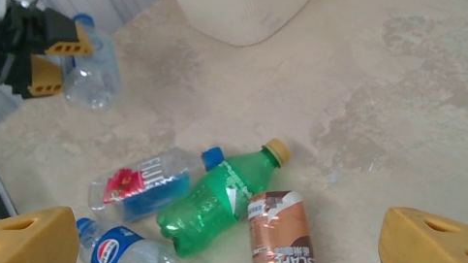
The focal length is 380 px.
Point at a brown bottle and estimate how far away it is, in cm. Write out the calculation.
Position in the image: (282, 251)
Edges: (253, 260), (313, 254)
Size in the image = sqrt((313 - 253)^2 + (260 - 254)^2) = 60 px
True size: about 5.4 cm
Depth = focal length * true size / size in the image = 380 * 5.4 / 60 = 34.2 cm
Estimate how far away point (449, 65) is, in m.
0.48
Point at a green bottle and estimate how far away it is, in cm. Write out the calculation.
Position in the image: (213, 206)
Edges: (170, 239), (284, 147)
Size in the image = sqrt((284 - 170)^2 + (239 - 147)^2) = 146 px
True size: about 15.5 cm
Depth = focal length * true size / size in the image = 380 * 15.5 / 146 = 40.3 cm
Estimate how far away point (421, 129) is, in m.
0.43
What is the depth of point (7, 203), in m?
0.55
